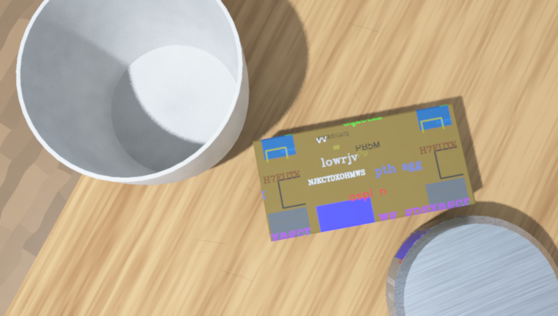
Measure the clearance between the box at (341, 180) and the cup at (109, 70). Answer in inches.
0.3
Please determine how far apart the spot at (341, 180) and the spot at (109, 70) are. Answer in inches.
5.8
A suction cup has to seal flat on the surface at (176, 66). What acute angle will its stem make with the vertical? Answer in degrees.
0
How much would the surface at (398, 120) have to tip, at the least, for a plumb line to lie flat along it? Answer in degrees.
90
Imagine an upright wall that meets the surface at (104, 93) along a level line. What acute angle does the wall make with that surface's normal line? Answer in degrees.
77
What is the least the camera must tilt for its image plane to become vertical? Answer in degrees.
83
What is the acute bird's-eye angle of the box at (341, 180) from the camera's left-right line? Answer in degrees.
11
